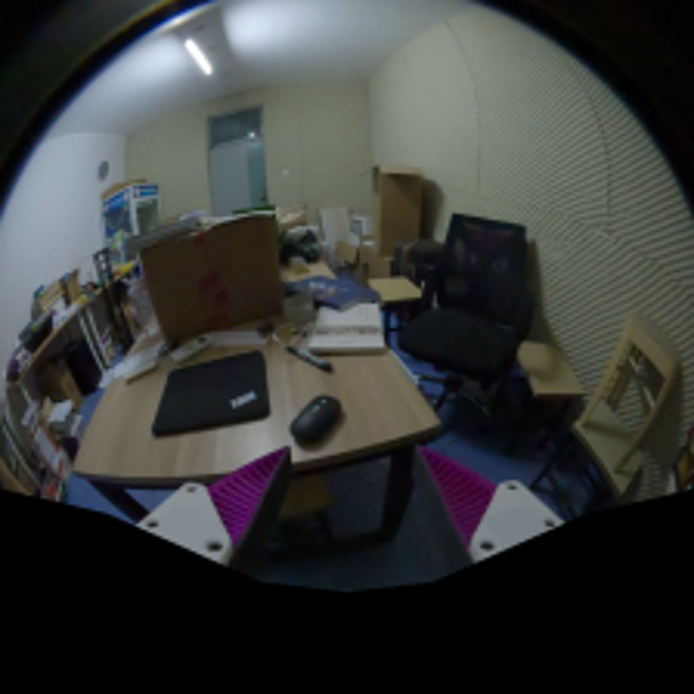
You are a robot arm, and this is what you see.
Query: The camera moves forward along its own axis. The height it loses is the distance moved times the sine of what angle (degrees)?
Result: 33°
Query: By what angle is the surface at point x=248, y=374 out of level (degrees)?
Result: 2°
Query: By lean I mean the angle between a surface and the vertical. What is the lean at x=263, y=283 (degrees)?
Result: 1°
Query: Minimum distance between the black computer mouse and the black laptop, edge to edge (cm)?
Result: 7.4 centimeters
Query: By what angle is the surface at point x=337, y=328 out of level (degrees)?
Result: 1°
